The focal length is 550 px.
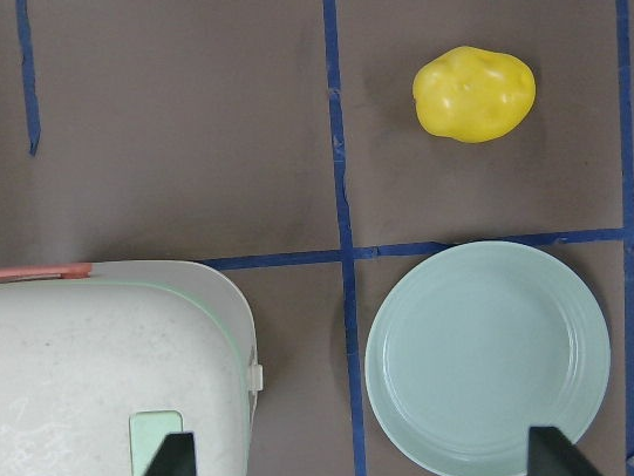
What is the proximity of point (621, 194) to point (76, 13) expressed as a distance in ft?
1.533

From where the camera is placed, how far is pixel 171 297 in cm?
28.6

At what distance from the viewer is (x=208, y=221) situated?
0.449m

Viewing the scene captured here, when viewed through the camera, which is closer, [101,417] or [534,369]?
[101,417]

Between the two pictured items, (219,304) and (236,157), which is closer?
(219,304)

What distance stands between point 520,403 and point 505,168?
0.199 meters

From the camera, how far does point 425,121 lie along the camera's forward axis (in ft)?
1.370

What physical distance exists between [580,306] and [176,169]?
0.349 m

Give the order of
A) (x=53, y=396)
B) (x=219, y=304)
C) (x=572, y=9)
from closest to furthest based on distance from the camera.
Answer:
(x=53, y=396), (x=219, y=304), (x=572, y=9)

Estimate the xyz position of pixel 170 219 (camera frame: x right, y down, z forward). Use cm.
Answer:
(-12.0, -1.5, 44.8)

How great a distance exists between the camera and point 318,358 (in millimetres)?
460

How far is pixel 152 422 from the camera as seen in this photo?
10.67 inches

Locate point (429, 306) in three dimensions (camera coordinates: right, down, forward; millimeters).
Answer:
(92, 56, 448)

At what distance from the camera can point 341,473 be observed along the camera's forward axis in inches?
18.42

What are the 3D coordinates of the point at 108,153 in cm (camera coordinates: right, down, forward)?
(-16.9, -6.9, 44.4)

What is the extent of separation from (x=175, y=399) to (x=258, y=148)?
0.233 meters

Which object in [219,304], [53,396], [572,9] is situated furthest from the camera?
[572,9]

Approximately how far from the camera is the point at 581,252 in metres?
0.457

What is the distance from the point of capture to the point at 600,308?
1.512 ft

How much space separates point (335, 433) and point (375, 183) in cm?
21.5

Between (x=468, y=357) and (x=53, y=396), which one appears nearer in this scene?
(x=53, y=396)

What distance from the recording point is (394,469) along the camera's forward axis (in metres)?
0.469

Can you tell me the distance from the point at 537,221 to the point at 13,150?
1.421 feet
